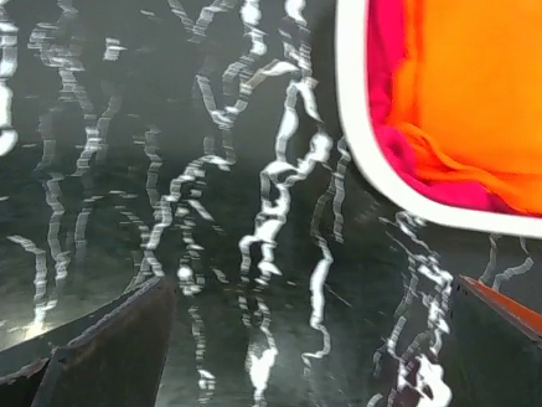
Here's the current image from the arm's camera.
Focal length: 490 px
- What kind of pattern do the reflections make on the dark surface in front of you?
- Wavy, jagged white streaks.
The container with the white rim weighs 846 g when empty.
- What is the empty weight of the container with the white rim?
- 846 g
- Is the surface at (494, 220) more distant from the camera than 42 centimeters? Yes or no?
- No
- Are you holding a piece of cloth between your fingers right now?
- No, nothing is held.
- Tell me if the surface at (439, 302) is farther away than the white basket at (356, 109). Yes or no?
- Yes
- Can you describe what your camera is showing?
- A white-rimmed container holding bright orange and pink cloth sits on a dark, glossy surface with wavy light reflections, and dark gripper fingers show at the bottom edges.
